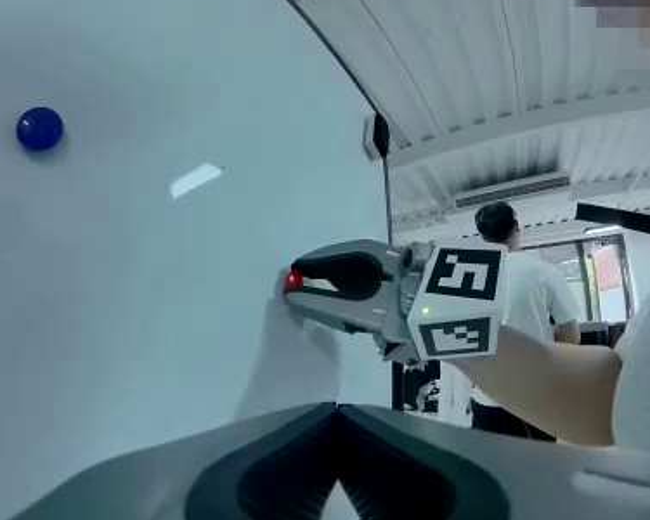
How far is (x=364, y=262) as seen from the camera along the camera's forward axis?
25.7 centimetres

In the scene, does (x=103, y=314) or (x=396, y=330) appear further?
(x=396, y=330)

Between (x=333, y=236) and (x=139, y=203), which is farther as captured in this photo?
(x=333, y=236)

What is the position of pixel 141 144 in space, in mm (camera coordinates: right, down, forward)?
(-146, -93, 177)

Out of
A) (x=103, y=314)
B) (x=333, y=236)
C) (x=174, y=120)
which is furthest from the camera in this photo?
(x=333, y=236)

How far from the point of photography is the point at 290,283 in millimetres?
267

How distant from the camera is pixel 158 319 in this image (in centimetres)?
17.5

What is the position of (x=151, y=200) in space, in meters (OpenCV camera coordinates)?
(-0.135, -0.048, 0.182)

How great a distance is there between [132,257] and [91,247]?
3.0cm

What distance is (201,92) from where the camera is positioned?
0.23m

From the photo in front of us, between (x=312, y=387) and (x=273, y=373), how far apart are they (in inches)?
2.94

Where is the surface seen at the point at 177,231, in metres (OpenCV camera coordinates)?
(-0.120, -0.024, 0.198)

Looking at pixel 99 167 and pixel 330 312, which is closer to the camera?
pixel 99 167

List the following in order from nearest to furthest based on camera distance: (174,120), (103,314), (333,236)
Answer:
(103,314) < (174,120) < (333,236)

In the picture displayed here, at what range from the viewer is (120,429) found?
133 millimetres

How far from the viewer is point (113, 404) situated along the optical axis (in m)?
0.13

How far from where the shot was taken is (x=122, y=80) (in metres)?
0.16

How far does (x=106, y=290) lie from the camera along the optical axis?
14.8 centimetres

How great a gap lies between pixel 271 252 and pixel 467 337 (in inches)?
8.17

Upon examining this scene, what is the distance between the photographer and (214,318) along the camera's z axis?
21.5 centimetres

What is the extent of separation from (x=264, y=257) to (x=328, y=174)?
214 mm

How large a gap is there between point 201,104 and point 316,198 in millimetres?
197

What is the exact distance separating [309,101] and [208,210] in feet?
0.98
